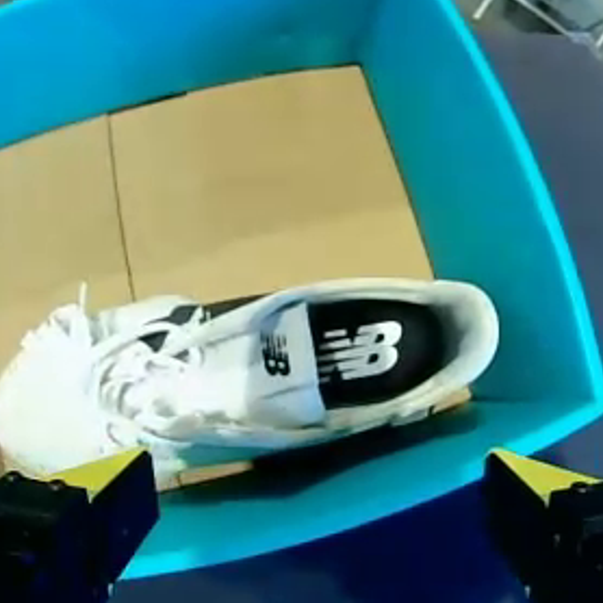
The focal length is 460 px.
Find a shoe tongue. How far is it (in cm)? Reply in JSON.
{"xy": [259, 374], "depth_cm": 19.1}
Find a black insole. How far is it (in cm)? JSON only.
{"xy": [380, 348], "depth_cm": 26.3}
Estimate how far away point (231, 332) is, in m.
0.198
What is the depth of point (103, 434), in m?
0.197
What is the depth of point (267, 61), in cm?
32.3
